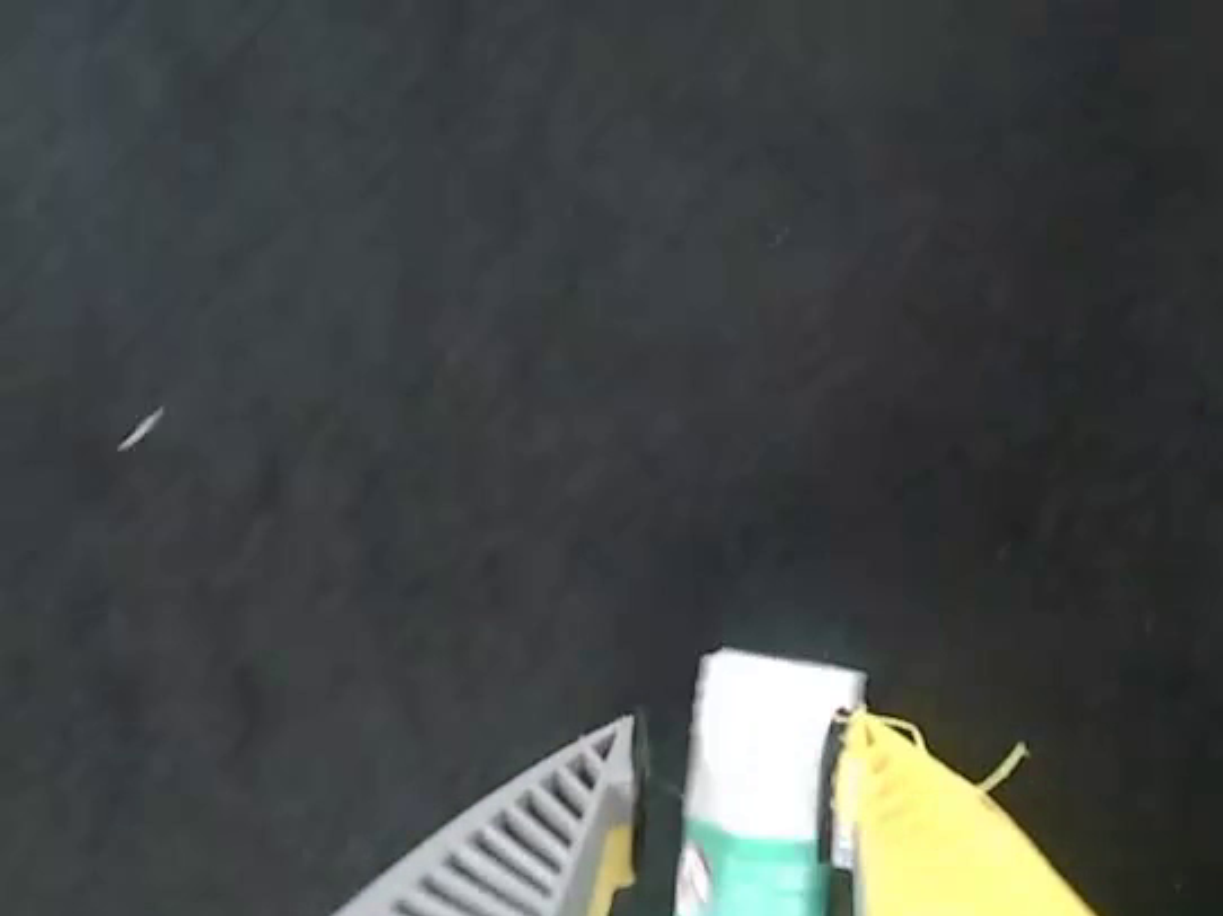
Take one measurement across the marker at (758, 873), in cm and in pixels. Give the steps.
Actual span: about 1.9 cm
Edge pixels: (679, 863), (824, 883)
Span in pixels = sqrt((824 - 679)^2 + (883 - 863)^2) = 146 px
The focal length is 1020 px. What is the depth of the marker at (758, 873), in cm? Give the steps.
Distance from the camera = focal length * actual span / span in pixels = 1020 * 1.9 / 146 = 13.3 cm
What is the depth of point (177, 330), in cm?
15.3
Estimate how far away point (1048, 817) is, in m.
0.160
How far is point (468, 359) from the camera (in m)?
0.154
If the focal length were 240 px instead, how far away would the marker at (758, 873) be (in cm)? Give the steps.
Distance from the camera = focal length * actual span / span in pixels = 240 * 1.9 / 146 = 3.1 cm
